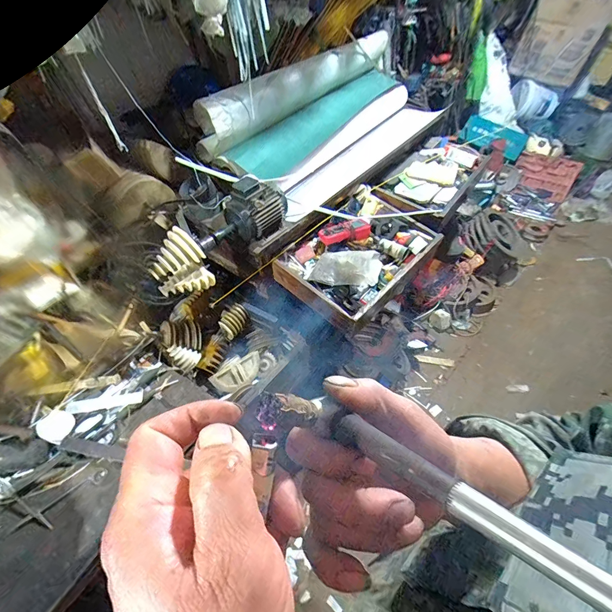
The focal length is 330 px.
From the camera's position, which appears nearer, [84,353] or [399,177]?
[84,353]

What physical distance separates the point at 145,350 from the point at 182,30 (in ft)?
3.42

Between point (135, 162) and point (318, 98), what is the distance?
77.3 cm

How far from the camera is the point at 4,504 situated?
29.12 inches

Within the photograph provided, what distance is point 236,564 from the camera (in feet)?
0.36

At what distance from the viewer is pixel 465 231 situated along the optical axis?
1919mm

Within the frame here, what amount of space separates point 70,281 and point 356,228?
0.92 metres

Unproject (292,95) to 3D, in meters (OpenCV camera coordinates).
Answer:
(-0.054, -0.817, 1.275)

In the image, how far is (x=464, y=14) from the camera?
2.03 meters

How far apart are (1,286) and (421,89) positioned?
2524 millimetres

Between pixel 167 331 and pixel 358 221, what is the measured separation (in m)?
0.75

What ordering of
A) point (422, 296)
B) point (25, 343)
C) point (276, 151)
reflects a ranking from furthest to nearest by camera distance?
point (422, 296) > point (276, 151) > point (25, 343)

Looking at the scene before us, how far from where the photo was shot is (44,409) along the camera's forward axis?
33.22 inches

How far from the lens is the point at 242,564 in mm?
112

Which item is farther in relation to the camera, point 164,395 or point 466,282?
point 466,282

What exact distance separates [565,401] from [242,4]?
2026mm

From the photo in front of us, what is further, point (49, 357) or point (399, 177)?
point (399, 177)

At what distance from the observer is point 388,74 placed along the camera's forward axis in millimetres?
1715

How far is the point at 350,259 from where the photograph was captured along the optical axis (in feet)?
3.47

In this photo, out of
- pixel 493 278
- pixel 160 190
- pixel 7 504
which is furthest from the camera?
pixel 493 278

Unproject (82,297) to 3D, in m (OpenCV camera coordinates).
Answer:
(-0.666, -0.027, 0.982)

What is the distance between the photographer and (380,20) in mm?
1478

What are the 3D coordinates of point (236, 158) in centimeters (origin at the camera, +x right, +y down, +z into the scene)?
(-25.3, -53.5, 119.1)
